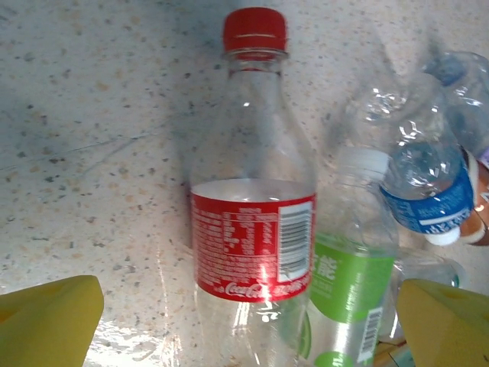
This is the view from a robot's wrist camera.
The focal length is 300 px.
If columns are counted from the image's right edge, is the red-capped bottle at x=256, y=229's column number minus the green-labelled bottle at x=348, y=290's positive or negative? Positive
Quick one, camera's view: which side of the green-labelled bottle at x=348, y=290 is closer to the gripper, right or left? Left
